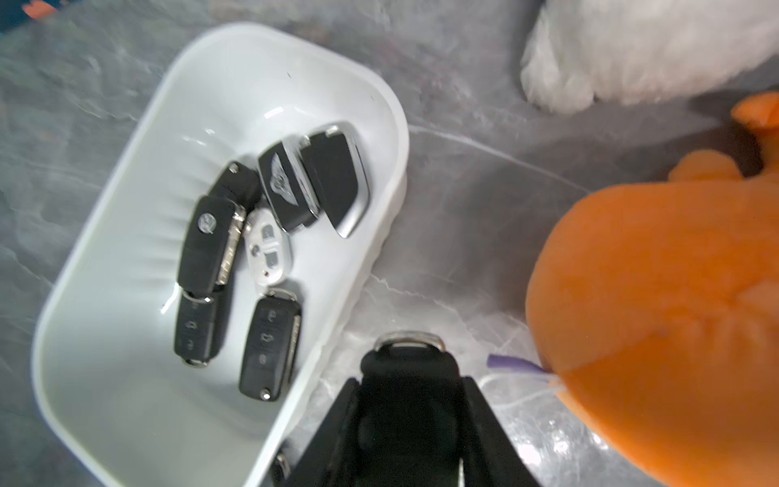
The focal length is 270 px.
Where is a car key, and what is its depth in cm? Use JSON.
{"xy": [274, 328], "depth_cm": 18.7}
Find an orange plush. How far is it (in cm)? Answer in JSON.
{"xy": [653, 291], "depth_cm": 8.9}
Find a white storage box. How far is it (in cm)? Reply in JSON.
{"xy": [158, 421], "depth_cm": 16.3}
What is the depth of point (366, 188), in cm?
19.6
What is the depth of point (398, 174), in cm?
13.7
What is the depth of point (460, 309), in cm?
18.7
